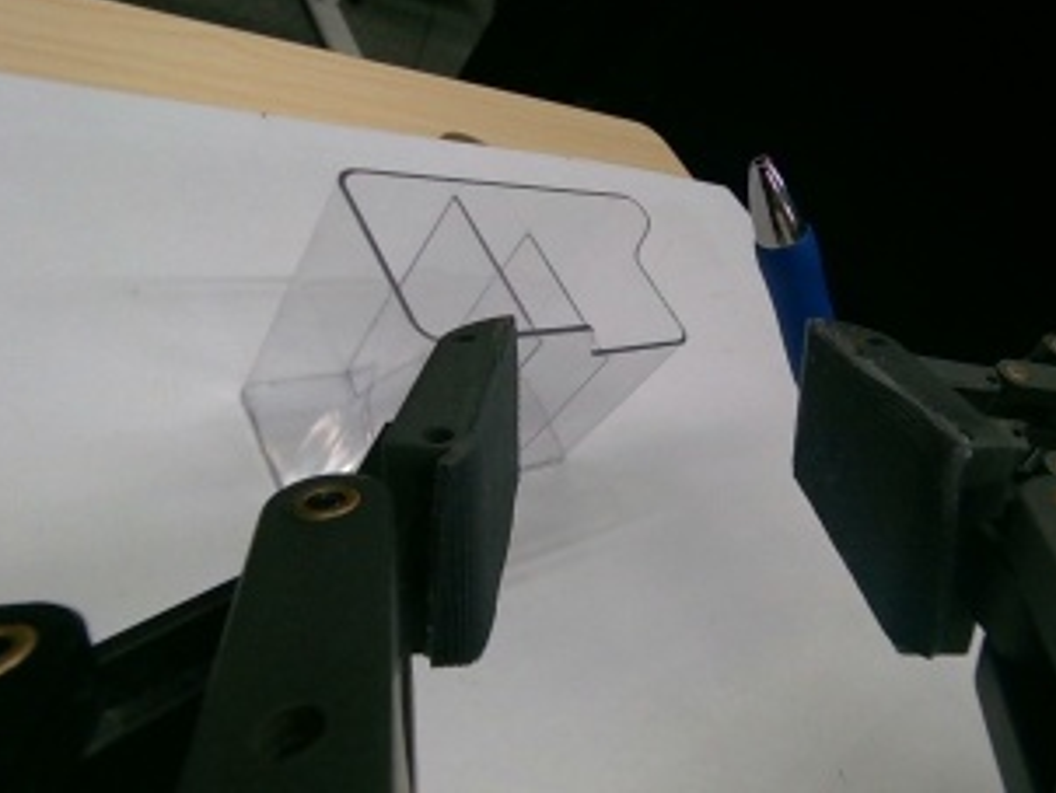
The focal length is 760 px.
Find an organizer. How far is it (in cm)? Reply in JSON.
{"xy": [442, 253], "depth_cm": 25.7}
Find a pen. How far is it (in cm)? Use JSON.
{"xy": [785, 242], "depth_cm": 14.7}
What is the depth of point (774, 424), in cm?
45.8
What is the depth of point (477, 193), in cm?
24.7
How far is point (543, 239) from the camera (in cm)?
28.4
